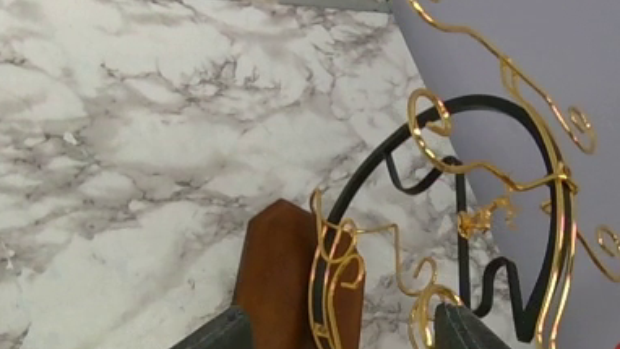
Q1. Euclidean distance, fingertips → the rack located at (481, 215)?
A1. Approx. 0.327 metres

